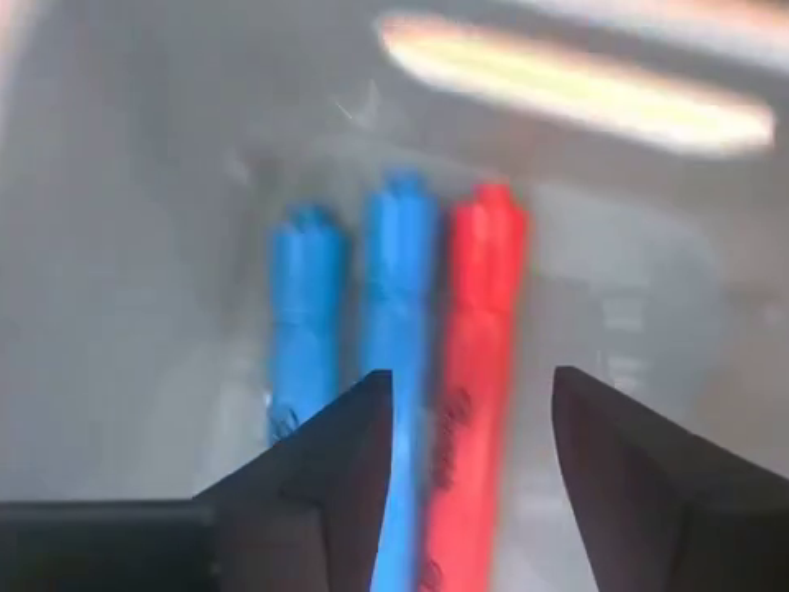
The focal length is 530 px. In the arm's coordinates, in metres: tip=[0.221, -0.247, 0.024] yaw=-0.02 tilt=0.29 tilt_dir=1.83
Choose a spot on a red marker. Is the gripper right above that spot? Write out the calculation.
Red marker: at (477, 311)
Going straight down, the gripper lands at: (476, 374)
Gap right in the picture ≈ 0.000 m
Gap up in the picture ≈ 0.015 m
Picture right, in the arm's axes = (cos(yaw), sin(yaw)) = (cos(-0.02), sin(-0.02)) = (1.000, -0.020)
Picture up, in the arm's axes = (-sin(yaw), cos(yaw)) = (0.020, 1.000)
Move = gap right · picture right + gap up · picture up = 0.000 · (1.000, -0.020) + 0.015 · (0.020, 1.000) = (0.000, 0.015) m
Target = tip + move = (0.221, -0.247) + (0.000, 0.015) = (0.221, -0.232) m
Distance to move = √(0.000² + 0.015²) = 0.015 m
Lined up (within 0.02 m)? 0.015 < 0.02, so yes
